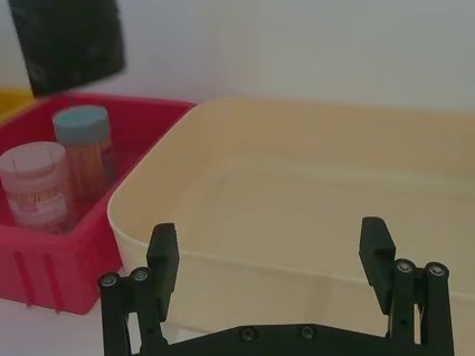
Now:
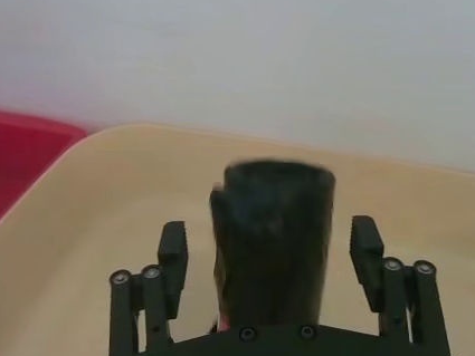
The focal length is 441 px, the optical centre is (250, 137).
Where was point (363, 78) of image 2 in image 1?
[398, 53]
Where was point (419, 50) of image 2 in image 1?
[435, 29]
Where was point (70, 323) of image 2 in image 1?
[198, 229]
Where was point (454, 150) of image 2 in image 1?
[464, 102]
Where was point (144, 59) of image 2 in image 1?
[239, 52]
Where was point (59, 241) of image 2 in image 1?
[184, 174]
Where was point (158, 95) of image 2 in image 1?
[245, 80]
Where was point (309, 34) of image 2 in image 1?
[360, 23]
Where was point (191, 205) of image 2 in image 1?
[270, 164]
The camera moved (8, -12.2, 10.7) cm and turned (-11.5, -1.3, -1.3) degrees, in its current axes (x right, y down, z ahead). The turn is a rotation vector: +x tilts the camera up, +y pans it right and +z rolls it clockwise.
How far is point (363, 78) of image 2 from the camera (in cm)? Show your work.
Same point in image 1: (398, 53)
Lens distortion: small
With the camera's turn undone = (398, 53) rotated by (11.5, 1.3, 1.3) degrees = (422, -41)
Shift in y = -41 - 78 = -119 px
Pixels from centre = -41 - 137 = -178 px
Depth = (focal length × move down - pixels from centre × move ahead) / shift = (441 × (-12.2) - (-178) × 10.7) / (-119) = (-5380.2 - (-1904.6)) / (-119) = -3475.6 / (-119) = 29.2 cm
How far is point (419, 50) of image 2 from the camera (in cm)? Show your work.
Same point in image 1: (435, 29)
Lens distortion: small
With the camera's turn undone = (435, 29) rotated by (11.5, 1.3, 1.3) degrees = (465, -68)
Shift in y = -68 - 50 = -118 px
Pixels from centre = -68 - 137 = -205 px
Depth = (focal length × move down - pixels from centre × move ahead) / shift = (441 × (-12.2) - (-205) × 10.7) / (-118) = (-5380.2 - (-2193.5)) / (-118) = -3186.7 / (-118) = 27.0 cm
